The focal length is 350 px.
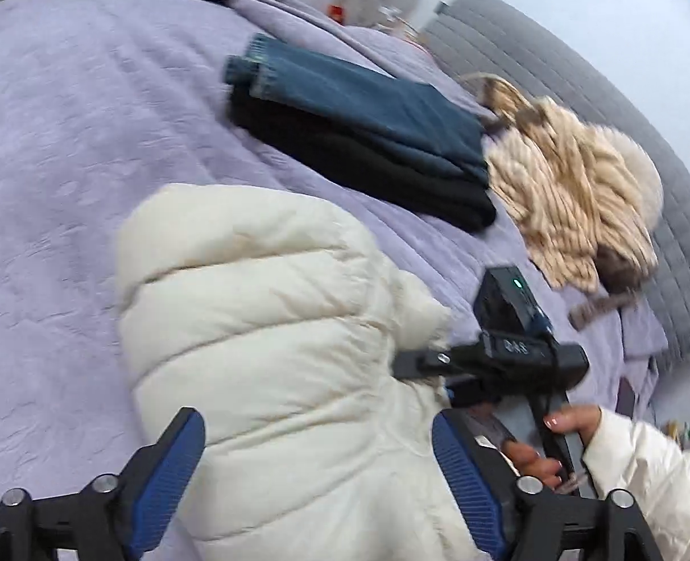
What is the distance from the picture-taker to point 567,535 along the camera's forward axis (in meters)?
0.052

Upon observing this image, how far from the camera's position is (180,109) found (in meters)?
0.385

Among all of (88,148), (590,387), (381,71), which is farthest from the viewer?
(381,71)

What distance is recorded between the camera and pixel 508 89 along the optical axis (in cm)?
95.2

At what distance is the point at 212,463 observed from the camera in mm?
131

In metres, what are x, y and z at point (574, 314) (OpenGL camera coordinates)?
(0.458, -0.055, -0.589)

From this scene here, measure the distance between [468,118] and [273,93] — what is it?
384 millimetres

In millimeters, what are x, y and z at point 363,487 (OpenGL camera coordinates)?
(11, -99, -147)

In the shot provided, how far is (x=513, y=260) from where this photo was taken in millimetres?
579

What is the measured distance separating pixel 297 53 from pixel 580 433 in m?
0.592

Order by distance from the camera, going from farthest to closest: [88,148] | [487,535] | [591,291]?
[591,291], [88,148], [487,535]

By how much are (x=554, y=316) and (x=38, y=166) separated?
31.27 inches

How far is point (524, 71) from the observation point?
977 mm

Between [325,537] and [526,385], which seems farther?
[526,385]

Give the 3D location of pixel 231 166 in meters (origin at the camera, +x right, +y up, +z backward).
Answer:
(-0.124, 0.130, -0.365)

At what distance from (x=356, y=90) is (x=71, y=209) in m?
0.411

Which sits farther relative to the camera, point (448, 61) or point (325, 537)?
point (448, 61)

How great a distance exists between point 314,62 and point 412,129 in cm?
18.0

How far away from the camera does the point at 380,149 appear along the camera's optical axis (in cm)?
47.0

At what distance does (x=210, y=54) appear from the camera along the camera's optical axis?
20.75 inches

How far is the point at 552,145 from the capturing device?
669 millimetres

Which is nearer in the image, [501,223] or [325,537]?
[325,537]
